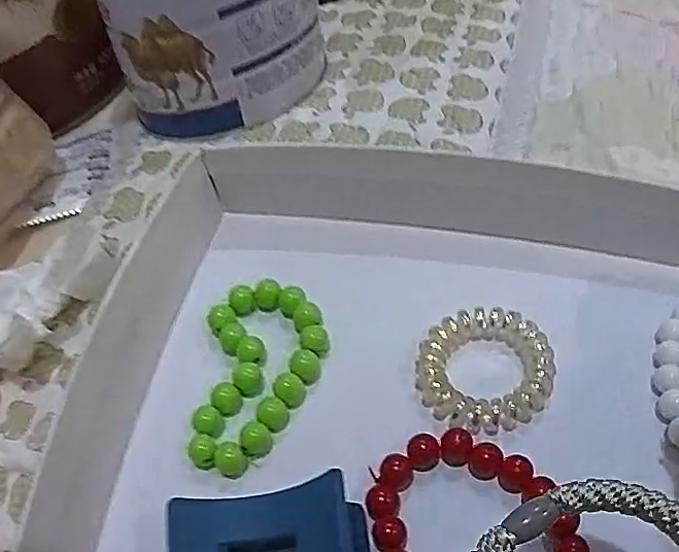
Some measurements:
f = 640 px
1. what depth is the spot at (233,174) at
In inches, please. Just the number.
9.3
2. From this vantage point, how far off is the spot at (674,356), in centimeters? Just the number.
17.9
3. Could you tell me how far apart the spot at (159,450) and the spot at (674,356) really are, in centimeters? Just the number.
16.6
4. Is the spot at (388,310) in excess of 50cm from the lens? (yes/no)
No.
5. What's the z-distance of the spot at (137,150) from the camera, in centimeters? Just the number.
29.4
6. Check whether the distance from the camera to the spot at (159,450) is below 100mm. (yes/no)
No.
